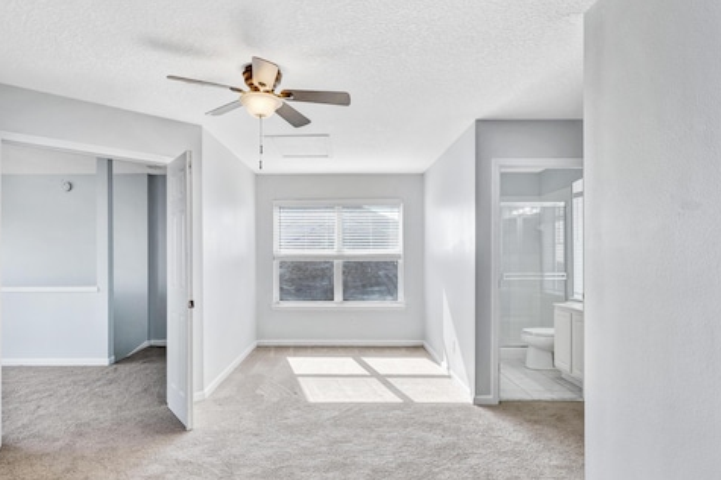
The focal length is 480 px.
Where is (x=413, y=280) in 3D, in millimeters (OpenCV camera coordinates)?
(756, 583, 6898)

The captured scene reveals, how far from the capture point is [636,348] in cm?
201

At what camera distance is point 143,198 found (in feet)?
21.2

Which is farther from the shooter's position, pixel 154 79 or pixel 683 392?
pixel 154 79

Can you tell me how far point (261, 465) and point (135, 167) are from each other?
4.65 metres

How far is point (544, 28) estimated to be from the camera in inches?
100

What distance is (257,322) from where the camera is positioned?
267 inches

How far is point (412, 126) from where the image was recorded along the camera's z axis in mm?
4439

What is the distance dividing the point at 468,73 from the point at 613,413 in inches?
84.2

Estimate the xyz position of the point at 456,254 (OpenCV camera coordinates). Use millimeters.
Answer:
(976, 151, 4945)

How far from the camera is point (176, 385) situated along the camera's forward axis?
377cm

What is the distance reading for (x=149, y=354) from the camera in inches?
238

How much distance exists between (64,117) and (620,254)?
3.75 meters

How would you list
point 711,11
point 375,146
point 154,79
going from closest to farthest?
point 711,11 → point 154,79 → point 375,146

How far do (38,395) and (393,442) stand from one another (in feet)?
11.1

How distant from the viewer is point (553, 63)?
9.84 feet

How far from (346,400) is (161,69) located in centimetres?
306

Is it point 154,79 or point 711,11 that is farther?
point 154,79

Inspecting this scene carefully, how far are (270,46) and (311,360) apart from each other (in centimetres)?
405

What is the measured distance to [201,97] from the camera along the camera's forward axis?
3.55 m

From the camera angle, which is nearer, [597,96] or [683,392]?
[683,392]

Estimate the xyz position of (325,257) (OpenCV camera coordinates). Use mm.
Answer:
(-518, 257, 6921)

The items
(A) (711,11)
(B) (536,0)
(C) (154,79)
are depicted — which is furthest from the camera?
(C) (154,79)
